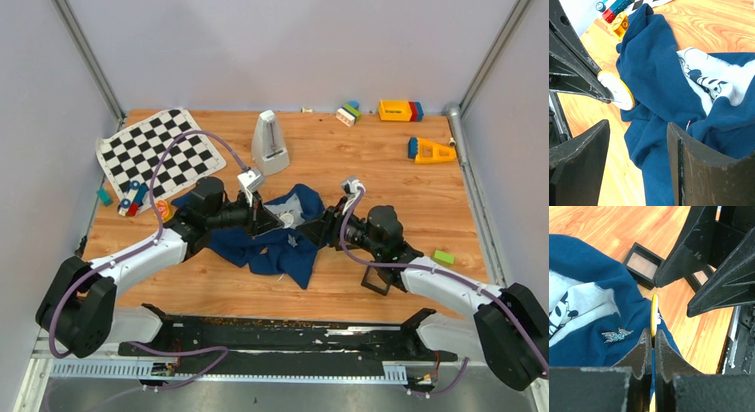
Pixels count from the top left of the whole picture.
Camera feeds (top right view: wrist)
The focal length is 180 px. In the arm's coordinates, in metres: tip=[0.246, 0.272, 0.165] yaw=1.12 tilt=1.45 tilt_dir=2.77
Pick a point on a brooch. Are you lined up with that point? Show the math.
Brooch: pixel (616, 90)
Spot straight below the gripper: (697, 162)
Error right in the picture ≈ -0.015 m
Error up in the picture ≈ 0.031 m
Picture right, in the arm's axes = (cos(yaw), sin(yaw)) = (cos(1.12), sin(1.12)) = (0.436, 0.900)
Picture up, in the arm's axes = (-sin(yaw), cos(yaw)) = (-0.900, 0.436)
Move = error right * picture right + error up * picture up = -0.015 * (0.436, 0.900) + 0.031 * (-0.900, 0.436) = (-0.034, 0.000) m
Target = tip + move = (0.246, 0.272) + (-0.034, 0.000) = (0.212, 0.272) m
Length of the move = sqrt((-0.034)^2 + 0.000^2) = 0.034 m
Lined up (within 0.02 m)? 0.034 >= 0.02, so no
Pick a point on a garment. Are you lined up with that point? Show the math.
Garment: pixel (651, 55)
Spot straight below the gripper: (697, 162)
Error right in the picture ≈ -0.054 m
Error up in the picture ≈ 0.210 m
Picture right, in the arm's axes = (cos(yaw), sin(yaw)) = (cos(1.12), sin(1.12)) = (0.436, 0.900)
Picture up, in the arm's axes = (-sin(yaw), cos(yaw)) = (-0.900, 0.436)
Move = error right * picture right + error up * picture up = -0.054 * (0.436, 0.900) + 0.210 * (-0.900, 0.436) = (-0.213, 0.043) m
Target = tip + move = (0.246, 0.272) + (-0.213, 0.043) = (0.033, 0.315) m
Length of the move = sqrt((-0.213)^2 + 0.043^2) = 0.217 m
Lined up (within 0.02 m)? 0.217 >= 0.02, so no
